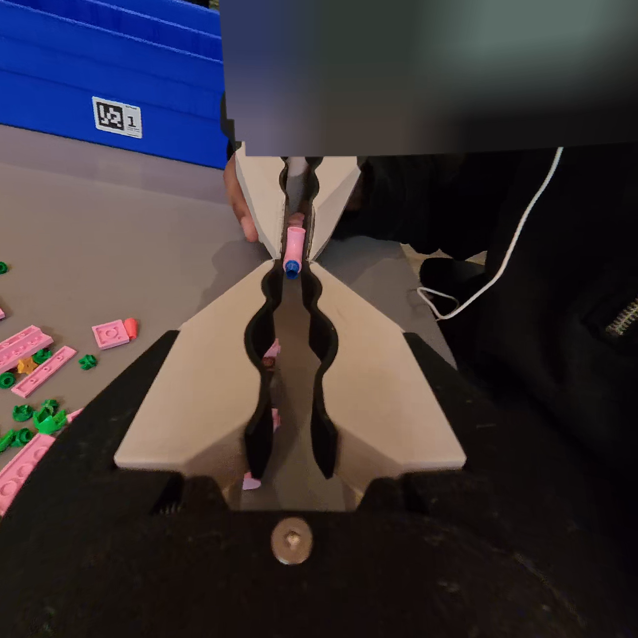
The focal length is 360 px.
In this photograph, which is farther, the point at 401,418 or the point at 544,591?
the point at 401,418

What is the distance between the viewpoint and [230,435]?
0.069 meters

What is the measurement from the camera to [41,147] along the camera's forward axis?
300mm

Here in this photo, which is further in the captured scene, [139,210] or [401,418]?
[139,210]

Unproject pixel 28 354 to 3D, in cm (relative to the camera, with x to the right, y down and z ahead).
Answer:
(-15.1, 1.8, 17.7)

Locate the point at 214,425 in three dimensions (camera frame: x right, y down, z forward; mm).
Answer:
(-21, 21, 71)

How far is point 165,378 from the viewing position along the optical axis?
0.262ft

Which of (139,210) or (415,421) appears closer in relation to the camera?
(415,421)

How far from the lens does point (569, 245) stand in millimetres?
214

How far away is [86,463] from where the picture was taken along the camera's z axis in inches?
2.48

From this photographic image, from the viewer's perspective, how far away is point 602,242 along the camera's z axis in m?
0.198

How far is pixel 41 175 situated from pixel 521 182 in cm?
37.6

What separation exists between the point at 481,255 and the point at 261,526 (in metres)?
0.491

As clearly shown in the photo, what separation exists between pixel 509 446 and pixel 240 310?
0.233ft

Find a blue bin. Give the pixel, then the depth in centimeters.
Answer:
(57,56), 26.4 centimeters

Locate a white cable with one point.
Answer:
(508, 253)

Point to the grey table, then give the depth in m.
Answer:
(103, 221), 0.265 m

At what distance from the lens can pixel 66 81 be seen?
28.1 cm

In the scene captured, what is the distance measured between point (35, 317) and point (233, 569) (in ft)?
0.715

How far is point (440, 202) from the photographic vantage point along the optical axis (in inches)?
13.72
